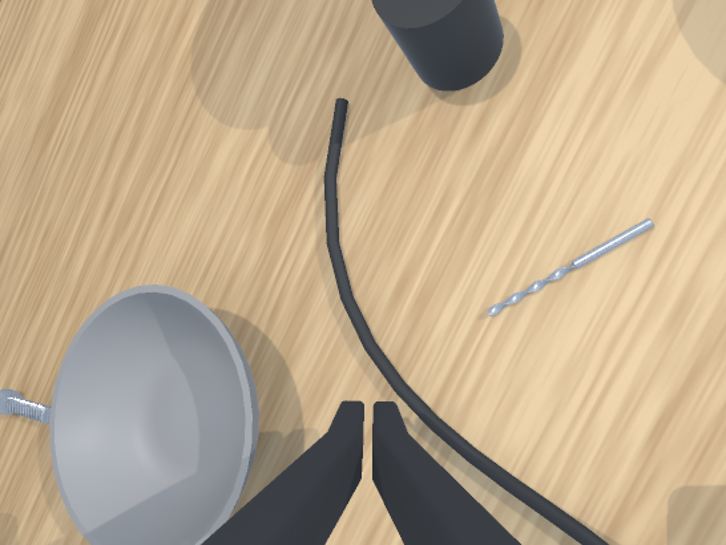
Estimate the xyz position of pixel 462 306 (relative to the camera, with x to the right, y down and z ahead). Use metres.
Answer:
(0.035, 0.012, 0.171)

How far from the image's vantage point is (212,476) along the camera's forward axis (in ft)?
0.66

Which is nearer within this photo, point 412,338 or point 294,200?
point 412,338

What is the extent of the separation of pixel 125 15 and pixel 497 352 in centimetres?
26.3

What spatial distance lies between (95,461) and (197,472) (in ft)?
0.15

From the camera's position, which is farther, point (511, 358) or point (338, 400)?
point (338, 400)

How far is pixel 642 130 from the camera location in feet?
0.51

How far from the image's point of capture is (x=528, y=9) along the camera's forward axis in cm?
17.5

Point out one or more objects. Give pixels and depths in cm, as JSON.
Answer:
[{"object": "bolt", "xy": [20, 406], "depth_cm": 25.2}, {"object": "bowl", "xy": [152, 427], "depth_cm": 22.0}, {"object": "cylinder", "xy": [440, 17], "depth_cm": 14.4}]

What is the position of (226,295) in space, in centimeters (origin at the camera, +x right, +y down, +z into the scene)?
(-5.9, 1.0, 21.7)

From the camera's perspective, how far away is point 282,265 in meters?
0.21

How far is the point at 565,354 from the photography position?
15.5 cm

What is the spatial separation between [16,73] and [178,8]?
13.1 cm

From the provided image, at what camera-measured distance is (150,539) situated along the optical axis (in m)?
0.19

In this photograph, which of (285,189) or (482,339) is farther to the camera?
(285,189)

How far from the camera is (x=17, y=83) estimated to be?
0.31 m

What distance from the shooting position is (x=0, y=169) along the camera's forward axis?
303 mm

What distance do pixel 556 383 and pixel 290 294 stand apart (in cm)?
10.6
